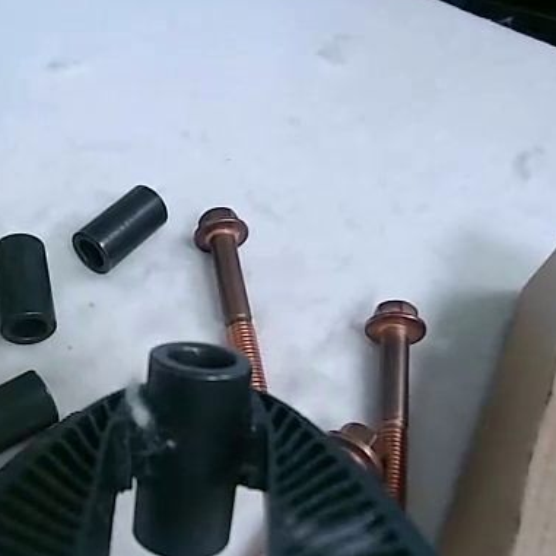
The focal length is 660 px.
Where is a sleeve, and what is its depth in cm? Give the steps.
Pixel: (193, 479)
Opposite edges: (133, 449), (248, 453)
Size in the image = √((248 - 133)² + (453 - 449)²) = 115 px
True size ≈ 2.2 cm
Distance = focal length × true size / size in the image = 660 × 2.2 / 115 = 12.6 cm
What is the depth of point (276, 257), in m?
0.253
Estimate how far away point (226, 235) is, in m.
0.240
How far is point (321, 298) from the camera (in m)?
0.245
